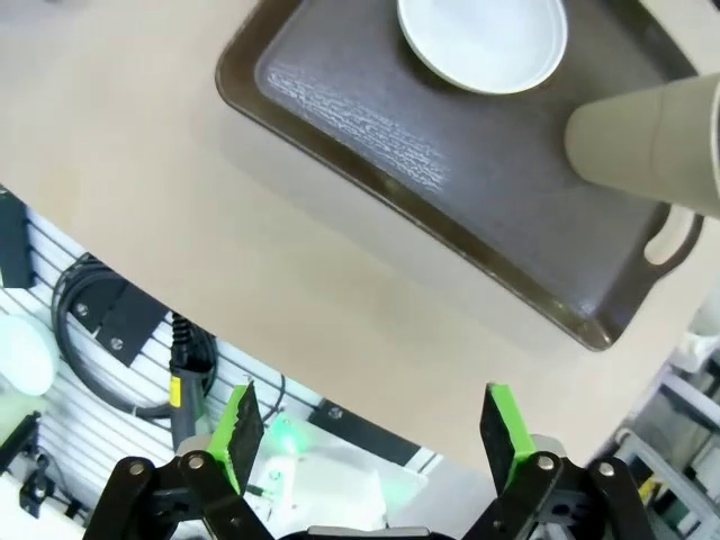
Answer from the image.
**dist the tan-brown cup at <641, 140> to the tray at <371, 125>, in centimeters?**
The distance separating the tan-brown cup at <641, 140> and the tray at <371, 125> is roughly 17.8 centimetres.

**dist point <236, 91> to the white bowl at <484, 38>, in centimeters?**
The distance separating point <236, 91> and the white bowl at <484, 38> is roughly 17.4 centimetres.

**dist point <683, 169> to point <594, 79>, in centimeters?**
The distance separating point <683, 169> and point <594, 79> is roughly 15.8 centimetres.

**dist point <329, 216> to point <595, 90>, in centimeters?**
The distance separating point <329, 216> and point <595, 90> is roughly 24.4 centimetres.

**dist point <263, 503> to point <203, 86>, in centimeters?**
The distance separating point <263, 503> and point <203, 86> is roughly 46.9 centimetres.

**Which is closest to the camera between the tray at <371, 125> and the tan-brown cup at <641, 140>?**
When the tray at <371, 125> and the tan-brown cup at <641, 140> are compared by distance to the camera, the closer is the tan-brown cup.

